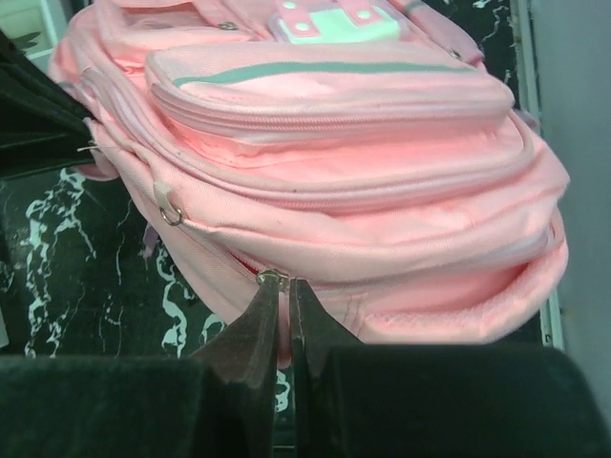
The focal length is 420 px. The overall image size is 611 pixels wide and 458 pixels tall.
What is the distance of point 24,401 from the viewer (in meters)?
0.030

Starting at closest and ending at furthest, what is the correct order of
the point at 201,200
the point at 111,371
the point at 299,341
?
1. the point at 111,371
2. the point at 299,341
3. the point at 201,200

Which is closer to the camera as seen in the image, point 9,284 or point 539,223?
point 539,223

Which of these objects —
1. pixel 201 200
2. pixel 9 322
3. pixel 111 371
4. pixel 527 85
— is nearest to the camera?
pixel 111 371

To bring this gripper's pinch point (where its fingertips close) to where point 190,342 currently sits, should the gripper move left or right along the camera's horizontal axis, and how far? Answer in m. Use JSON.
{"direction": "left", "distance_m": 0.102}

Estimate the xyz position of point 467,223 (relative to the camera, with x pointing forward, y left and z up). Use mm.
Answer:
(201, -78, 2)

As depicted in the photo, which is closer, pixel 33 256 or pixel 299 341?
pixel 299 341

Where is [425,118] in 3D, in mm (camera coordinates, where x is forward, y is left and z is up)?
(211, -60, 55)

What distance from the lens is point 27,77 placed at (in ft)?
0.760

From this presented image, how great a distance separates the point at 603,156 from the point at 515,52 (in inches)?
6.44

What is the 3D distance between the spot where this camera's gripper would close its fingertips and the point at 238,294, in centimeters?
5.7

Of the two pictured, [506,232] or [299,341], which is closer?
[299,341]

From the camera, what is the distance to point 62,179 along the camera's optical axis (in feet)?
1.405

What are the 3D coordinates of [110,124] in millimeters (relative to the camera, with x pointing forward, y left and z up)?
(227, 109, 58)

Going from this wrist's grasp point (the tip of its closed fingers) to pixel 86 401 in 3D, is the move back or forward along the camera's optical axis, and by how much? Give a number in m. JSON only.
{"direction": "back", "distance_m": 0.118}

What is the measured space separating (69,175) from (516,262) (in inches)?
16.78

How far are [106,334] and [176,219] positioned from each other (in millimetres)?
279

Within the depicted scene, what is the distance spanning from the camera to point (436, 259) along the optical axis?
19.0cm

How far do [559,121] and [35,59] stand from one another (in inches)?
22.40

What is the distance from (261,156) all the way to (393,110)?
0.229 feet

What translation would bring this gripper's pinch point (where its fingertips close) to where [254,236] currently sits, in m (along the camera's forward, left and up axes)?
(0.035, 0.010, 0.016)

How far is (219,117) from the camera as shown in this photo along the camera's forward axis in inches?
7.88

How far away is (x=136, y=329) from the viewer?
406 mm

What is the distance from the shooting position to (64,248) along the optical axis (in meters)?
0.416

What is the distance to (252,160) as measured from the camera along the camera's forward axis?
205 millimetres

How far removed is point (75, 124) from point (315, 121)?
0.495ft

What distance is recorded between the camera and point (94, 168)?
0.933ft
